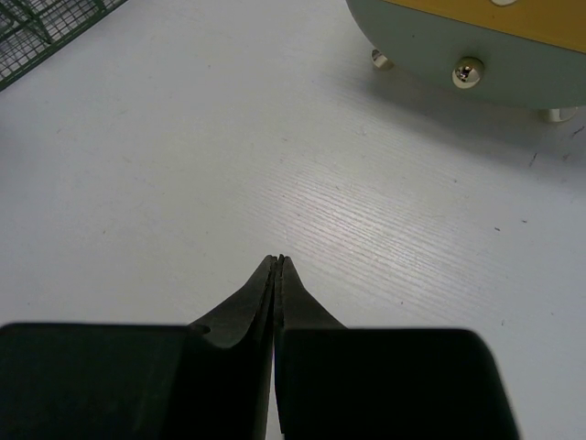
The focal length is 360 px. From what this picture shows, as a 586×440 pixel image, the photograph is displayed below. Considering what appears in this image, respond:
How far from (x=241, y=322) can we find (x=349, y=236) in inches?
9.37

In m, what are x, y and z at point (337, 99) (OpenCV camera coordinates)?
(0.043, -0.122, 0.347)

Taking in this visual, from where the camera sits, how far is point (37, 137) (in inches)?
16.05

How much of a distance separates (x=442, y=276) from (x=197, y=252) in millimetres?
215

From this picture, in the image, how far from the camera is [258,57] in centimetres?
37.7

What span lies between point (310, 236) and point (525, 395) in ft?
0.648

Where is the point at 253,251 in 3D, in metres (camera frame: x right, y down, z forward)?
(-0.036, 0.023, 0.323)

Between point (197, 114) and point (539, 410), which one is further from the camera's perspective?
point (197, 114)

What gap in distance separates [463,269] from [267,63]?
0.903ft

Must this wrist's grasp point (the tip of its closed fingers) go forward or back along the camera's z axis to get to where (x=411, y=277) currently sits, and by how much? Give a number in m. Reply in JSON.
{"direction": "forward", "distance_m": 0.142}

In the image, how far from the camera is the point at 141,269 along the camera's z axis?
13.35 inches

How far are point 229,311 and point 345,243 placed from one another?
22.9 centimetres

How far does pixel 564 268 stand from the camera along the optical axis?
0.875 ft

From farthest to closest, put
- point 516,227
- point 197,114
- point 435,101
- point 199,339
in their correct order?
point 197,114, point 435,101, point 516,227, point 199,339

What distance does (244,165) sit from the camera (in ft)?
1.140

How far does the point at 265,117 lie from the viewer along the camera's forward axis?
1.170ft

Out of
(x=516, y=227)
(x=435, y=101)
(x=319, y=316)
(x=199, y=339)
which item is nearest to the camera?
(x=199, y=339)

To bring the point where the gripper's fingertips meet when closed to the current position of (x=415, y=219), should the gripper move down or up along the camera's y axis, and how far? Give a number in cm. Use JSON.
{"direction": "up", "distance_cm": 2.2}

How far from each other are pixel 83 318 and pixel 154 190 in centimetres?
13.9

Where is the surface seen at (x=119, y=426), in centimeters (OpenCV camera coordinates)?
(-1.4, 1.6, 2.8)

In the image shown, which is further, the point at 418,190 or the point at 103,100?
the point at 103,100

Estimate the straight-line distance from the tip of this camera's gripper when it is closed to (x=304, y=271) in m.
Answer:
0.162

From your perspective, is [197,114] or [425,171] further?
[197,114]

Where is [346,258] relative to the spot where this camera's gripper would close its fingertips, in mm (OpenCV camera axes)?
(52, 11, 156)

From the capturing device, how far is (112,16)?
0.435m

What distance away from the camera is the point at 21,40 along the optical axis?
45.0 cm

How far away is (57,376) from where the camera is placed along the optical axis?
0.101 ft
